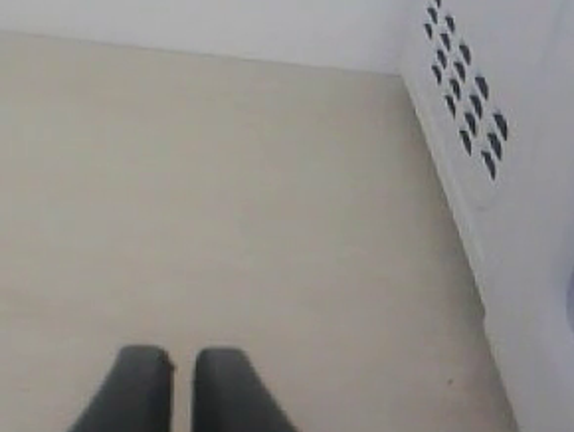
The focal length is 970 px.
farthest of the point at (481, 94) and the point at (250, 90): point at (250, 90)
the point at (214, 90) distance from lens (millimetres): 634
depth order the point at (264, 113) vs the point at (181, 209) - farther: point at (264, 113)
distance between the point at (250, 90) and the point at (481, 94) (millimetres): 201
d(the point at (187, 8), the point at (214, 90)) (millimetres): 63
Euclidean distance the point at (264, 113) to the point at (479, 113) (millimetres): 175
the point at (479, 113) vs the point at (187, 8) closest: point at (479, 113)
